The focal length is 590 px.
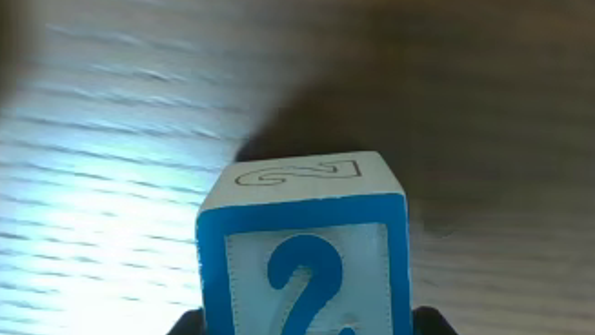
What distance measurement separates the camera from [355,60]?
4.23 inches

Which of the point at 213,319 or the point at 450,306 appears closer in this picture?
the point at 213,319

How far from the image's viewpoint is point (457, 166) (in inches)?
4.41

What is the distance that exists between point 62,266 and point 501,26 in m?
0.098

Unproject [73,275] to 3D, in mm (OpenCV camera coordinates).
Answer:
(-46, 22, 123)

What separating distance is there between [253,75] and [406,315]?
0.169 ft

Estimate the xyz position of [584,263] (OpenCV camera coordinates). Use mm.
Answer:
(57, 19, 116)

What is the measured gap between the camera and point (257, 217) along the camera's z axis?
0.081 m

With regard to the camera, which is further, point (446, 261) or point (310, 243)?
point (446, 261)

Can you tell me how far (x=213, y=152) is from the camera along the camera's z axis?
114 millimetres

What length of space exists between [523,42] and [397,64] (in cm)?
2.3

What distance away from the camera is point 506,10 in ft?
0.340

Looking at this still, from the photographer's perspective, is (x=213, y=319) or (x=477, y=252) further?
(x=477, y=252)

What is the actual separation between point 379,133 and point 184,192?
3.9cm

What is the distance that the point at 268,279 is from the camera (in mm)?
83

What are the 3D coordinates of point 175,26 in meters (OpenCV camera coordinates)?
(-0.022, -0.026, 0.108)

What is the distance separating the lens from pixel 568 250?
4.55 inches

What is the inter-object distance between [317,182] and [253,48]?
1.28 inches

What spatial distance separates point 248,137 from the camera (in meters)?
0.113

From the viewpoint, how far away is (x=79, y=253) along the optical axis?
0.121 m

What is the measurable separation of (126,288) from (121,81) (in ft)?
0.141
